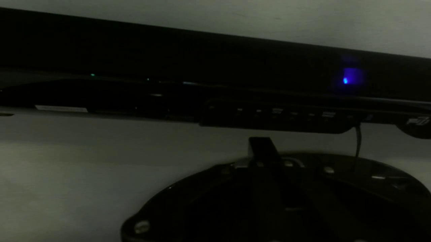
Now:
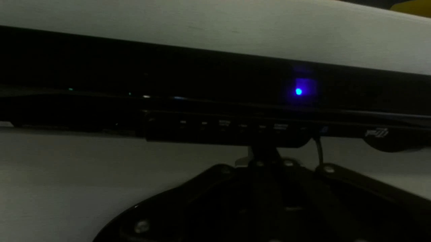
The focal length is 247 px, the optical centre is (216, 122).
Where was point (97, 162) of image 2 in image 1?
[142, 142]
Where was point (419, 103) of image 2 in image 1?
out of view
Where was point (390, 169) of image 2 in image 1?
[416, 154]
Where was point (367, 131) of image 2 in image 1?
[409, 120]
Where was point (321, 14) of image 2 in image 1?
[364, 0]
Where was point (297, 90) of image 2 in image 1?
[345, 79]
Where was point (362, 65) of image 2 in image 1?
[400, 52]
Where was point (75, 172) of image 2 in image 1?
[123, 151]
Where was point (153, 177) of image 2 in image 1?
[192, 157]
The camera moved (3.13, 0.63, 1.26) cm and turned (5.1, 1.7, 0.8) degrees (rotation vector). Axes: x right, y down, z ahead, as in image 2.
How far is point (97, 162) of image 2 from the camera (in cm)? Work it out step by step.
Same point in image 1: (142, 142)
Lens distortion: small
Corrected for the turn = (142, 142) rotated by (-5.1, -1.7, -0.8) degrees = (133, 166)
Disparity in x = 133 - 97 = 36 px
Pixels from centre = 133 - 216 = -83 px
Depth = (focal length * move right - pixels from centre * move ahead) / disparity = (247 * 3.13 - (-83) * 1.26) / 36 = (773.11 - (-104.58)) / 36 = 877.69 / 36 = 24.4 cm
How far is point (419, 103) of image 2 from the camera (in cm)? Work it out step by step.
Same point in image 1: out of view, so can't triangulate
Depth by eye ≈ 19.1 cm
